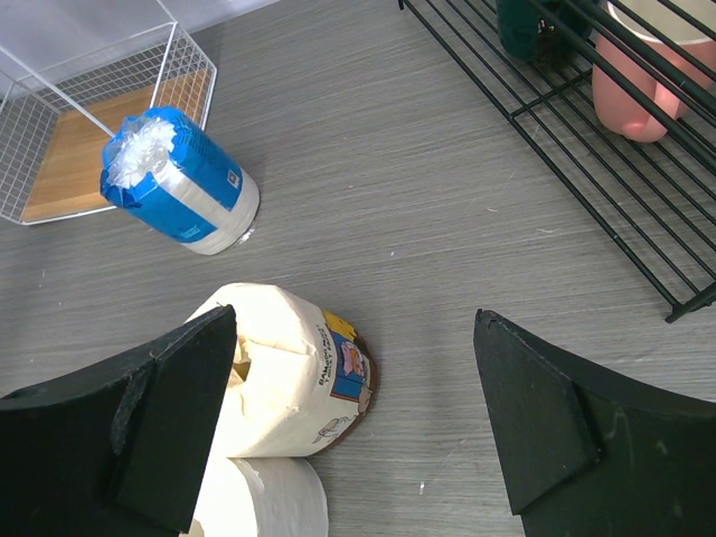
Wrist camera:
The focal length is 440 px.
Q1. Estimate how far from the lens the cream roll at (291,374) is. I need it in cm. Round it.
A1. 27 cm.

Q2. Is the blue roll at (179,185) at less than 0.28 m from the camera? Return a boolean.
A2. False

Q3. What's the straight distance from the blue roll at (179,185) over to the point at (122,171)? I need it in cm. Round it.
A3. 6 cm.

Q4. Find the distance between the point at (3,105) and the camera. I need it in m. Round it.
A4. 0.78 m.

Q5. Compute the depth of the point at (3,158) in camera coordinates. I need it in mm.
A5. 720 mm.

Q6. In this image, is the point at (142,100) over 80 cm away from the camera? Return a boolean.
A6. False

